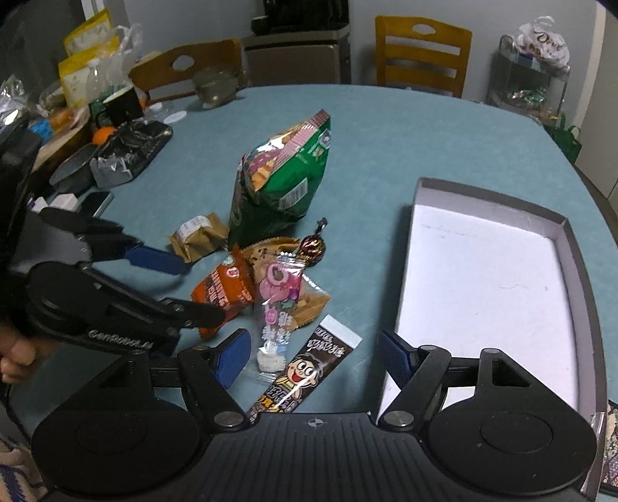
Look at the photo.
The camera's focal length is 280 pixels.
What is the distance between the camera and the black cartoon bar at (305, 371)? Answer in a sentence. I'd say 191mm.
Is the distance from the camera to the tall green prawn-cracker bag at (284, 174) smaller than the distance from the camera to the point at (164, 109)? yes
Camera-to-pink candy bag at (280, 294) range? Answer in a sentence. Its depth is about 209mm.
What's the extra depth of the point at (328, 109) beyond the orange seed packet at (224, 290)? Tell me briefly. Close to 253mm.
